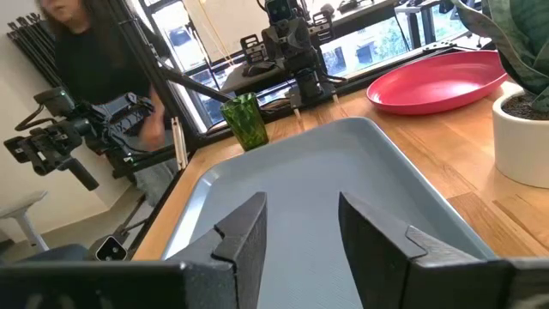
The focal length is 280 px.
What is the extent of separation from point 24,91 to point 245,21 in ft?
7.462

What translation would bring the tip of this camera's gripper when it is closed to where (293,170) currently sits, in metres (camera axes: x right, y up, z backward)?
(0.014, -0.008, -0.384)

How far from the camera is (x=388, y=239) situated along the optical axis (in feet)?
0.223

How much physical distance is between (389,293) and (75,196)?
336.7 cm

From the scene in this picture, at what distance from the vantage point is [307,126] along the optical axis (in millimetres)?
653

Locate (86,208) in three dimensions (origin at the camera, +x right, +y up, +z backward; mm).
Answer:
(-1949, -530, -2772)

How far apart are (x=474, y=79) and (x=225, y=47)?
3.230 meters

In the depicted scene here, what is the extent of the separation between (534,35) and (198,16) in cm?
355.8

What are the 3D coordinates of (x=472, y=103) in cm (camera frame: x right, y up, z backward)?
(32.8, 8.9, -47.1)

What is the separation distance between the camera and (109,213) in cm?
272.3

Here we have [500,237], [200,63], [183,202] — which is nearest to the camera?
[500,237]

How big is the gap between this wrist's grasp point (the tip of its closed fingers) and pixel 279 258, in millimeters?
242

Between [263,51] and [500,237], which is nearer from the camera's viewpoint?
[500,237]

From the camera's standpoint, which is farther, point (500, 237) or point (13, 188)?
point (13, 188)

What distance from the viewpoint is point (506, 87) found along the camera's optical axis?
18.59 inches

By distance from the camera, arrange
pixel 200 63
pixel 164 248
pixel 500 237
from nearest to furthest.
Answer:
pixel 500 237 < pixel 164 248 < pixel 200 63

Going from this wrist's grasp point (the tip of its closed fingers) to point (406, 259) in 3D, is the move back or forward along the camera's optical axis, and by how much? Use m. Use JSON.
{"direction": "back", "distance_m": 0.049}

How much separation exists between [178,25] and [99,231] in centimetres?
251.1

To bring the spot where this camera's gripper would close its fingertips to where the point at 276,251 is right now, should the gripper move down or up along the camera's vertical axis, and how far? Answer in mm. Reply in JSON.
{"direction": "down", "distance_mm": 99}

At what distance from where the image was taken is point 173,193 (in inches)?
23.62

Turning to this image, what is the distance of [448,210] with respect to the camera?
0.273 meters

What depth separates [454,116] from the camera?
45.7cm

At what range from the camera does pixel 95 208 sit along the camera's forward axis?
2780mm

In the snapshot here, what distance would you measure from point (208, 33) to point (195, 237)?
3373 mm

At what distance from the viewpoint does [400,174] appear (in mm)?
370

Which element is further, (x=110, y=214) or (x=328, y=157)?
(x=110, y=214)

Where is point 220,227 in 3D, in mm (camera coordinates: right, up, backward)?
(-16, -19, -74)
